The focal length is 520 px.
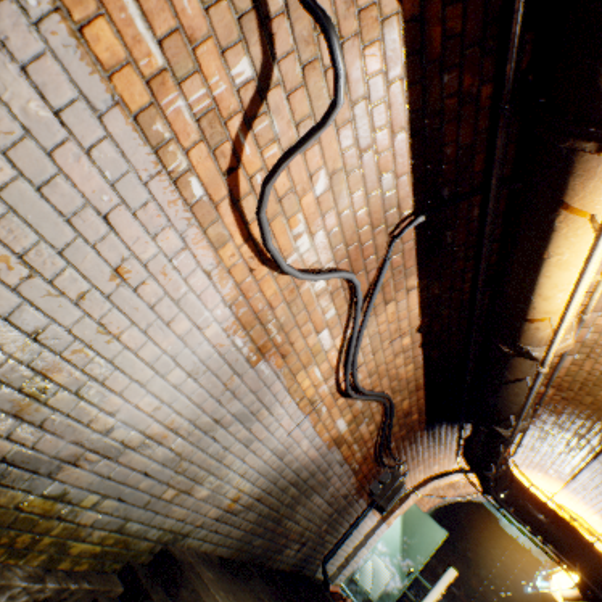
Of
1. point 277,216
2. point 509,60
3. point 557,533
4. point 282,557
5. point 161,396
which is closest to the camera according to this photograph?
point 509,60

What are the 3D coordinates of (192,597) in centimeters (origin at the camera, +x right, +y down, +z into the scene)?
(-71, 190, 349)

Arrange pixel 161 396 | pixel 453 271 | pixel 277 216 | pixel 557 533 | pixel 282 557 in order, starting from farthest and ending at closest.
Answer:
pixel 557 533 → pixel 282 557 → pixel 453 271 → pixel 161 396 → pixel 277 216

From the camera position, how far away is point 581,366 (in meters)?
5.36

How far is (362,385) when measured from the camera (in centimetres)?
461

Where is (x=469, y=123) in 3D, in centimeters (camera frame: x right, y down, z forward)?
(85, -91, 257)

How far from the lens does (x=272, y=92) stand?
1884 mm

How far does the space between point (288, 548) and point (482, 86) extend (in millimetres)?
5487

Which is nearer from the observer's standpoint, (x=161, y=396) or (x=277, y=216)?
(x=277, y=216)

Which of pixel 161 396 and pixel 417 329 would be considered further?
pixel 417 329

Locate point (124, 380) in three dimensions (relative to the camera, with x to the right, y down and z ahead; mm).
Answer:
(-802, 351, 2342)

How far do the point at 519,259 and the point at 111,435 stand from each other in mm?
2288

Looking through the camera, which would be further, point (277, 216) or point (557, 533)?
point (557, 533)

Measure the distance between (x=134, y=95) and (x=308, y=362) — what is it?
2385 millimetres

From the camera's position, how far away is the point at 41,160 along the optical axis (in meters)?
1.46

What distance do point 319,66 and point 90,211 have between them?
1.02 meters

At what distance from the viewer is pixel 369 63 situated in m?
2.06

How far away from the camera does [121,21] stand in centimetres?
137

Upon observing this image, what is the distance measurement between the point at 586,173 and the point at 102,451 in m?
2.49

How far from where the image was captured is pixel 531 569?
16.1 meters

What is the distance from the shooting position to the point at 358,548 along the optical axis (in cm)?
937

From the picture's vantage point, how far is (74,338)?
1979mm

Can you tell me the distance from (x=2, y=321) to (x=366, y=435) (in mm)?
4519
